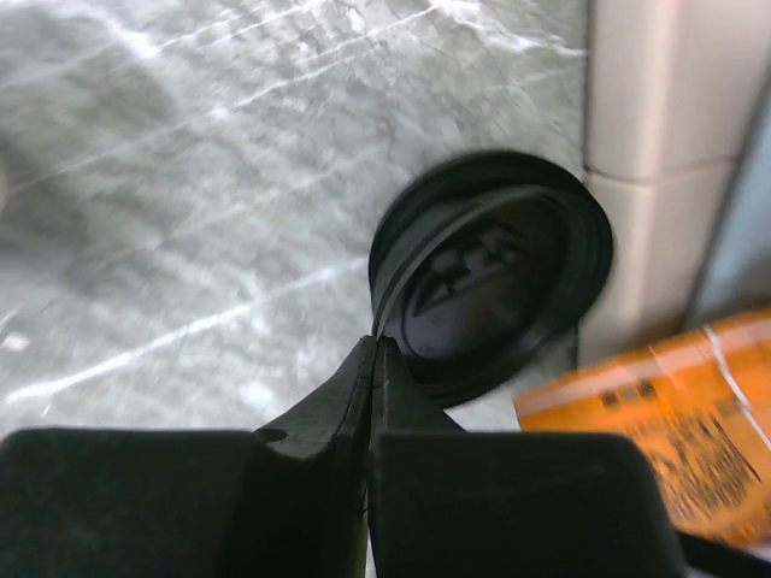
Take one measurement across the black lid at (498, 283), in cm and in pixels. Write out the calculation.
Actual size ~ 8.2 cm
Endpoints: (416, 182), (548, 345)
Apparent size = sqrt((548 - 416)**2 + (345 - 182)**2) = 210 px
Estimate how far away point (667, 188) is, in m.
0.176
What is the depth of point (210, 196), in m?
0.176
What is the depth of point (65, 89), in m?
0.151
